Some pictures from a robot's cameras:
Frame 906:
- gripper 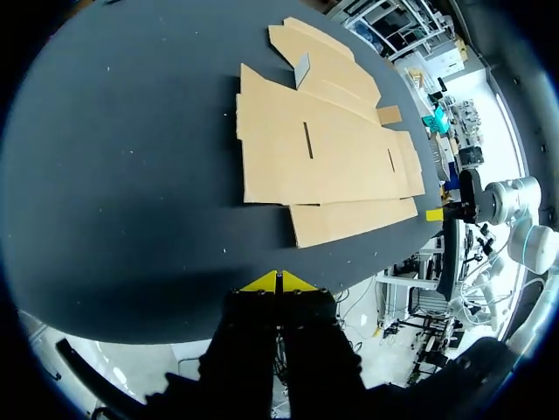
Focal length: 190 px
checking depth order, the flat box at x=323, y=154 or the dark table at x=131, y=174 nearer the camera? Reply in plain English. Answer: That would be the dark table.
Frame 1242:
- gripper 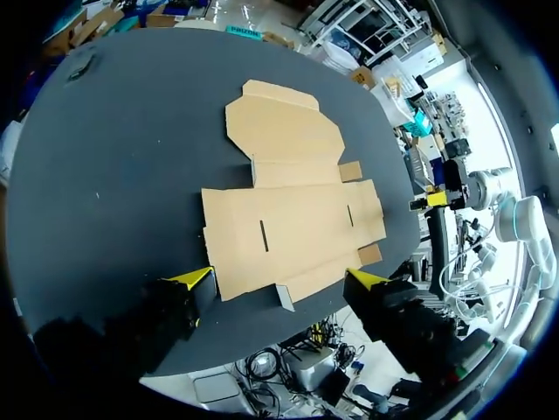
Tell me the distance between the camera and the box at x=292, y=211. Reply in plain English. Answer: About 11.1 in.
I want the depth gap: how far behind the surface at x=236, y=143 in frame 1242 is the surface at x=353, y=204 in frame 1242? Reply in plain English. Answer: Around 4.1 in deeper.
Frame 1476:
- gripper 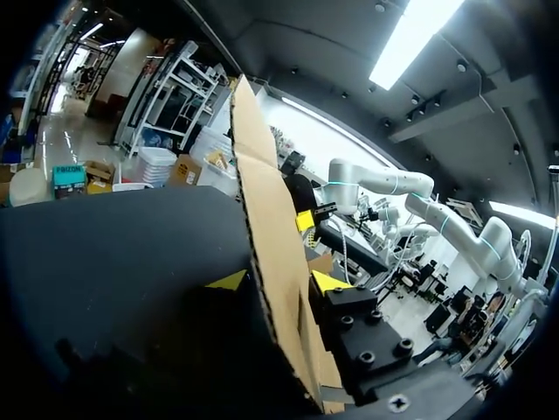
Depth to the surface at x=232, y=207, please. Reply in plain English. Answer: 26.9 in, roughly.
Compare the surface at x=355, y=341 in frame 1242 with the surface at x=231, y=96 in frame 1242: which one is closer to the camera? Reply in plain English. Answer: The surface at x=231, y=96 in frame 1242, by the look of it.
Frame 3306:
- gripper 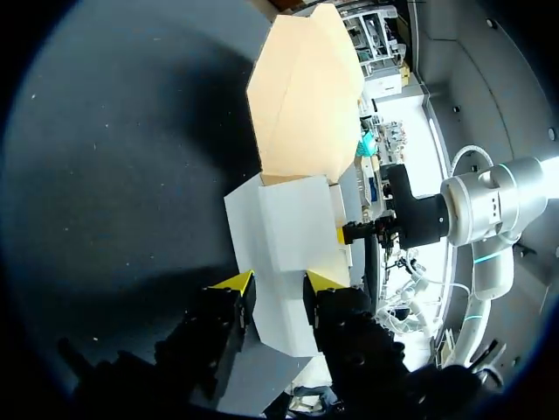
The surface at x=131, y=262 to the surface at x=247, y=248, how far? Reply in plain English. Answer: 3.1 in or so.
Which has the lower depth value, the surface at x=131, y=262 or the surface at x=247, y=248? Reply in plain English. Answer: the surface at x=131, y=262
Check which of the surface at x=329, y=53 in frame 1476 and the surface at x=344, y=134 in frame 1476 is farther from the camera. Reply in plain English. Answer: Looks like the surface at x=344, y=134 in frame 1476.
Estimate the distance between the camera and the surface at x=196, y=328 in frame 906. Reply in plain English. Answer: Somewhere near 4.2 in.
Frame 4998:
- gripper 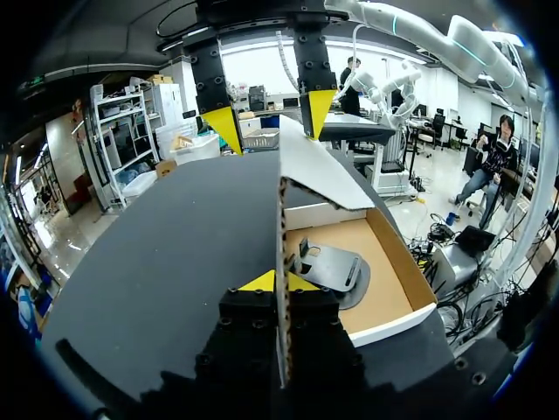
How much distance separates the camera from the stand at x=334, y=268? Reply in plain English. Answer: Roughly 7.0 in.
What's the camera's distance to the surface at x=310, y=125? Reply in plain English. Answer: It's roughly 4.6 in from the lens.
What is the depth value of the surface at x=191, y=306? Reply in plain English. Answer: Estimated at 6.9 in.
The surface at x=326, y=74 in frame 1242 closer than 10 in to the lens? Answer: No
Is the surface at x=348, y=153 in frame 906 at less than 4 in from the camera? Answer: No
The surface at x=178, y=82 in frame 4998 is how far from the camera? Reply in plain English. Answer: 137.8 in or so.
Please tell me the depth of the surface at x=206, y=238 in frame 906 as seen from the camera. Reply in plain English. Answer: Approximately 4.9 in.
